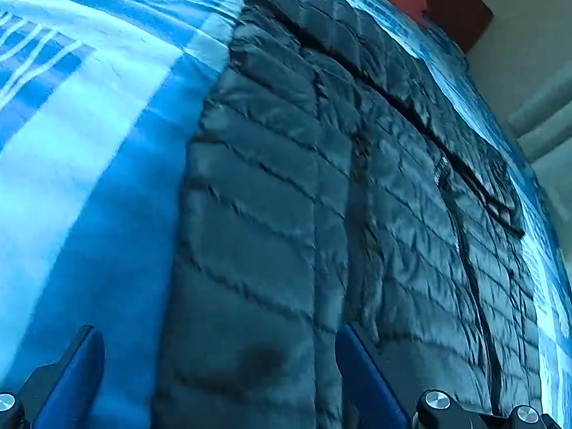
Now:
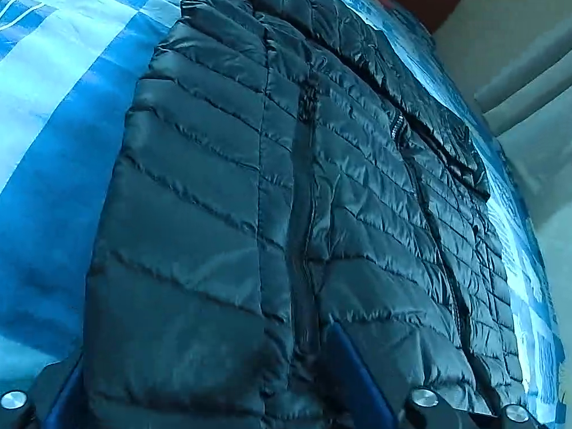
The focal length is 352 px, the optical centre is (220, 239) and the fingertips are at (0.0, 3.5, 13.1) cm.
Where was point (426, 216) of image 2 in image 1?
[466, 270]
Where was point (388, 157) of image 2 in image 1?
[433, 210]
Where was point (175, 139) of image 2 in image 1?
[231, 221]
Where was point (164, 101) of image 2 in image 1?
[219, 173]
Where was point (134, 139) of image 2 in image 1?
[190, 228]
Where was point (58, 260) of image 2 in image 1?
[110, 355]
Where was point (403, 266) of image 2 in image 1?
[444, 335]
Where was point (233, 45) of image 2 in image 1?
[285, 95]
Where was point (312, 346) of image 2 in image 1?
out of view
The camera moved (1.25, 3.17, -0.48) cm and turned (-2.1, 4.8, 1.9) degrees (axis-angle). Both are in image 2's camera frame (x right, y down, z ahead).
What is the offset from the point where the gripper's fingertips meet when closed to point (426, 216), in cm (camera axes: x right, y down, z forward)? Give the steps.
Match in image 1: (466, 270)
Lens distortion: too large to triangulate
Depth by eye ≈ 28.4 cm
Right of the camera ≈ 19.0 cm
Down from the camera ≈ -2.1 cm
Offset = (right, down, depth) − fingertips = (19.0, -2.1, 28.4) − (0.0, 3.5, 13.1) = (19.0, -5.6, 15.3) cm
Would closing now pinch that exact spot? no
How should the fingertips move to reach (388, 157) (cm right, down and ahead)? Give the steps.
Match in image 1: (433, 210)
Lens distortion: too large to triangulate
Depth by eye ≈ 27.9 cm
Right of the camera ≈ 14.8 cm
Down from the camera ≈ -7.2 cm
Offset = (right, down, depth) − fingertips = (14.8, -7.2, 27.9) − (0.0, 3.5, 13.1) = (14.8, -10.7, 14.8) cm
Would closing now pinch that exact spot? no
